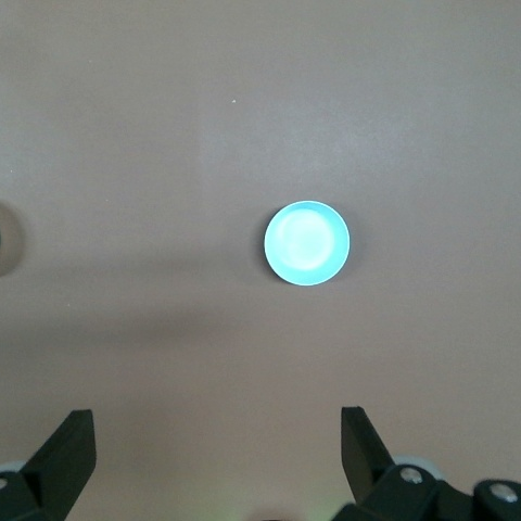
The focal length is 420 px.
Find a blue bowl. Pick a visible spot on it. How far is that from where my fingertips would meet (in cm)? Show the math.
Where the fingertips would meet: at (218, 415), depth: about 16.4 cm
Blue bowl: at (306, 236), depth: about 62.9 cm
Forward = object depth - fingertip depth = 62.9 - 16.4 = 46.5 cm
Right of the fingertips: about 10.2 cm
Down from the fingertips: about -9.9 cm
Straight-line distance = sqrt(forward^2 + right^2 + down^2) = sqrt(46.5^2 + 10.2^2 + (-9.9)^2) = 48.6 cm
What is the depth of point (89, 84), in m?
0.60
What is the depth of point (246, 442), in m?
0.69
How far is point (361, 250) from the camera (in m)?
0.64
